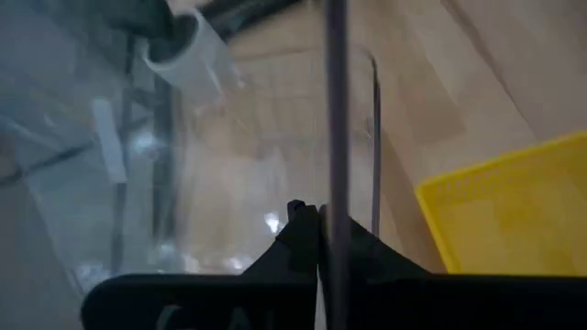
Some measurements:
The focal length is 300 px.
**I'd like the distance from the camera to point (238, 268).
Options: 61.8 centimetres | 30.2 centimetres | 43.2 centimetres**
30.2 centimetres

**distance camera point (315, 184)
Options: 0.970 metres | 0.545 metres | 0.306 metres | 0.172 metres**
0.306 metres

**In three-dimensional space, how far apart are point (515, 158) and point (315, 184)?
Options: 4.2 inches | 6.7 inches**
6.7 inches

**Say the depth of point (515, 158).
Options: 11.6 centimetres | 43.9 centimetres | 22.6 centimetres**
22.6 centimetres

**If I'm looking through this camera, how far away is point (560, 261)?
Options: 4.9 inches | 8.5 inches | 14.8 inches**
8.5 inches

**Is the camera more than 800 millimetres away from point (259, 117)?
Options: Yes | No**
No

